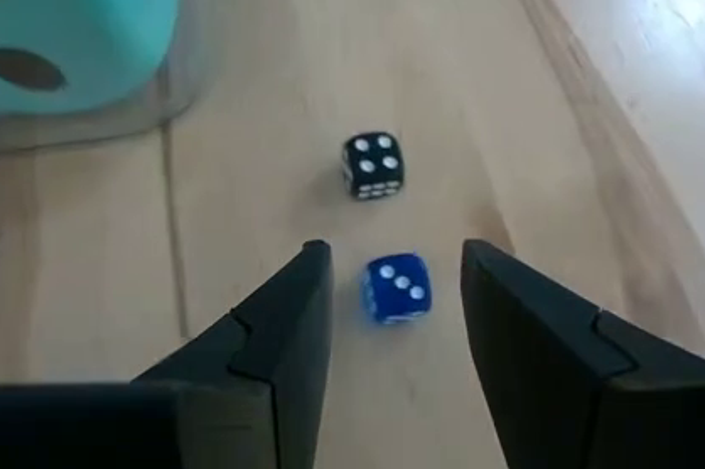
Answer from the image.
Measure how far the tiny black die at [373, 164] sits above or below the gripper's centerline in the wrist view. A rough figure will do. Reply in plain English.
From the hand camera's perspective, the tiny black die at [373, 164] is offset from the gripper centerline by 0.01 meters up.

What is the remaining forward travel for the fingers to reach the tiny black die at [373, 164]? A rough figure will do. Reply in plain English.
The gripper's remaining advance to be level with the tiny black die at [373, 164] is 0.04 meters.

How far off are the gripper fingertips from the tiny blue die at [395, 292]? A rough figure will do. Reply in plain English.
The gap between the jaw tips and the tiny blue die at [395, 292] is about 0.02 meters.

